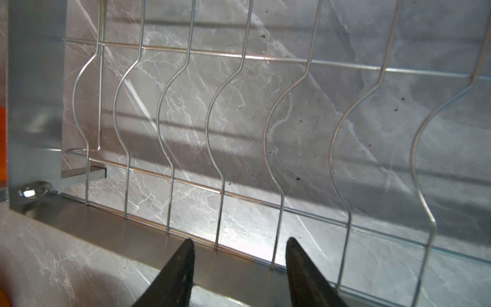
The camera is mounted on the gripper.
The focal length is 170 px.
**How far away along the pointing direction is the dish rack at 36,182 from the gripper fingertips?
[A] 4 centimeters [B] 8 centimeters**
A

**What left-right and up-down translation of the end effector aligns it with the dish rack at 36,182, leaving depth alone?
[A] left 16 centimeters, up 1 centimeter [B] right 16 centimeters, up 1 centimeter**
A

